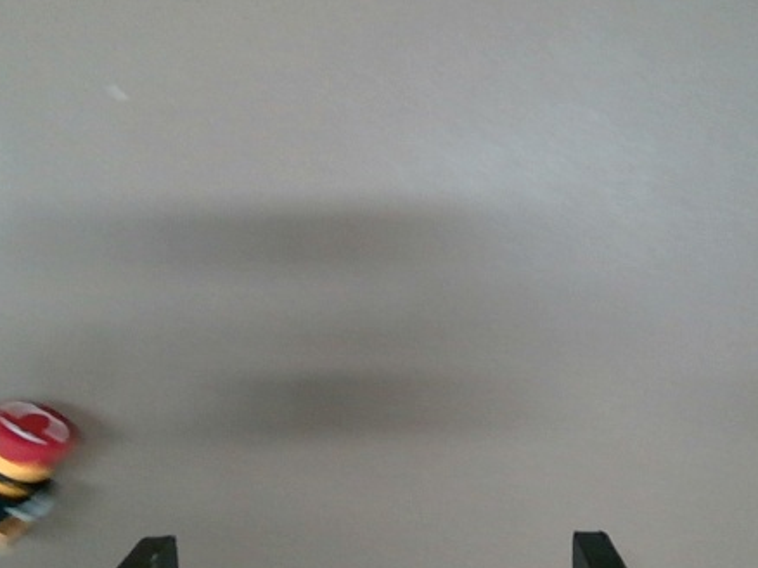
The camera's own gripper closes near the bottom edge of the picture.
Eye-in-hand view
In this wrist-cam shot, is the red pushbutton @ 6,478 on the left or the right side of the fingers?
left
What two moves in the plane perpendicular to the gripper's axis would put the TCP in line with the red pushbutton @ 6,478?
left by 19.4 cm, down by 4.8 cm
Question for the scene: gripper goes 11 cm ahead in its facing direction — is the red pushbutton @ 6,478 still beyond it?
yes
